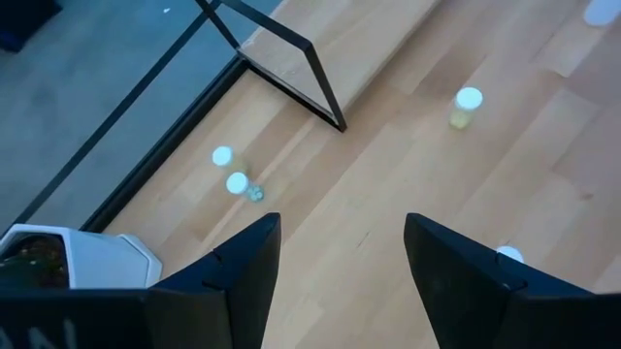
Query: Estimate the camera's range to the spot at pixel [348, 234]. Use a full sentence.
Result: From the viewpoint of this photo, the spot at pixel [348, 234] is 39.3 cm away.
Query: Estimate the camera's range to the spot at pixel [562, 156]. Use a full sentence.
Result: From the viewpoint of this photo, the spot at pixel [562, 156] is 35.8 cm away.
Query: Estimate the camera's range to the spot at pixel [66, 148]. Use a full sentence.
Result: From the viewpoint of this photo, the spot at pixel [66, 148] is 174.9 cm away.
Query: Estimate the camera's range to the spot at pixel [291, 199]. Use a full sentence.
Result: From the viewpoint of this photo, the spot at pixel [291, 199] is 42.6 cm away.
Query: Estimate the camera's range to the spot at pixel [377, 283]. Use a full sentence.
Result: From the viewpoint of this photo, the spot at pixel [377, 283] is 36.8 cm away.
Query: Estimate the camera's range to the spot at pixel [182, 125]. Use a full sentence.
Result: From the viewpoint of this photo, the spot at pixel [182, 125] is 48.8 cm away.
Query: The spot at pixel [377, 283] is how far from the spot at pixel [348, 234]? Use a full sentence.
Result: The straight-line distance between the spot at pixel [348, 234] and the spot at pixel [377, 283] is 6.7 cm.
